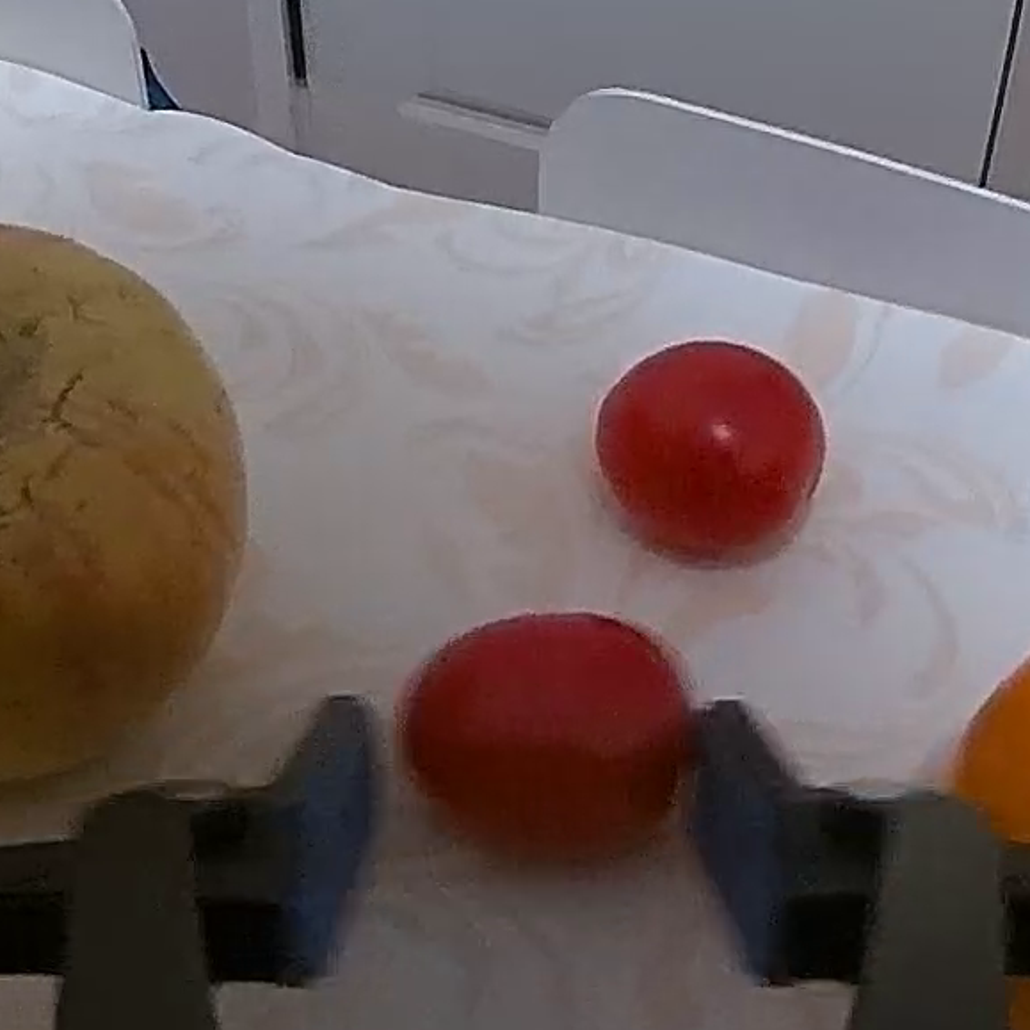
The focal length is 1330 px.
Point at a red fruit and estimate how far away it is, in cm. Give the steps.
Location: (541, 733)
Opposite edges: (544, 614), (544, 858)
Apparent size = 858 - 614 = 244 px
True size ≈ 2.8 cm
Distance = focal length × true size / apparent size = 1330 × 2.8 / 244 = 15.3 cm
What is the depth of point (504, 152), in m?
1.387
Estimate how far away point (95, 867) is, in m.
0.083
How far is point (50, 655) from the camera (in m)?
0.134
